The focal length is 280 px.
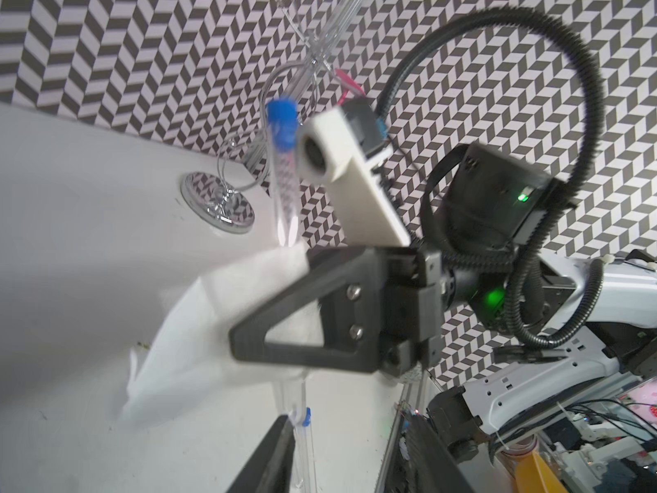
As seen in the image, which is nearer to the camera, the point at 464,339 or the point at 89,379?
the point at 89,379

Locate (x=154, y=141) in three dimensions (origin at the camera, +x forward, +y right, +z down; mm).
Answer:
(596, -360, -201)

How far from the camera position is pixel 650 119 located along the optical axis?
507 mm

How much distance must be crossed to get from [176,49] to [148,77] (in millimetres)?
69

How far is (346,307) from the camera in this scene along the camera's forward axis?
0.143m

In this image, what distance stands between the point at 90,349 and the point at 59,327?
0.108ft

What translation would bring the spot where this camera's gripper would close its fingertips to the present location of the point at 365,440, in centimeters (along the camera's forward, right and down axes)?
(32.6, 5.5, 23.2)

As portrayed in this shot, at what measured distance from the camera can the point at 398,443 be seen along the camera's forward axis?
0.456 m

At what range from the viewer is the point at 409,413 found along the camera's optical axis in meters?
0.513

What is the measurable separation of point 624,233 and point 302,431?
701 millimetres

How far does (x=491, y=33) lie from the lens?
0.603 metres

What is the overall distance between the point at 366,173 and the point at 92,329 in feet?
1.010

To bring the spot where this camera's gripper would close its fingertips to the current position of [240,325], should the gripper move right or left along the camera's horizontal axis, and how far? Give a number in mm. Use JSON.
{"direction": "left", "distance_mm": 42}

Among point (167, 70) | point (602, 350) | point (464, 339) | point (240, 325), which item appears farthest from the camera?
point (464, 339)

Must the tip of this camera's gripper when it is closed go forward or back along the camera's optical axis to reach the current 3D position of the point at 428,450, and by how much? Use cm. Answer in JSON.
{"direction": "back", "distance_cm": 2.3}

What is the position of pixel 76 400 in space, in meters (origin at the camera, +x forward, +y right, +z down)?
(0.234, -0.215, 0.123)

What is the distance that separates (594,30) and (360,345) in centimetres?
76.3

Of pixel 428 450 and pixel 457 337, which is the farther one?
pixel 457 337

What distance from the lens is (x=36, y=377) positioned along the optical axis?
0.228 m

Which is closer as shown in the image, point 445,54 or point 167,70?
point 167,70

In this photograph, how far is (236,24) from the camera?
0.570 m

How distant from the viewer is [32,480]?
191 millimetres

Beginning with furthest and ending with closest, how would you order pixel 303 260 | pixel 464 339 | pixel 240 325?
pixel 464 339
pixel 303 260
pixel 240 325

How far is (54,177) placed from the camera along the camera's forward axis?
1.221 feet

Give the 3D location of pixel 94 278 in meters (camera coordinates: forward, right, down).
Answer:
(0.315, -0.262, 0.035)

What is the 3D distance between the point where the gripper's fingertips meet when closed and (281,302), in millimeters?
54

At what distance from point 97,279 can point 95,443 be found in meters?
0.164
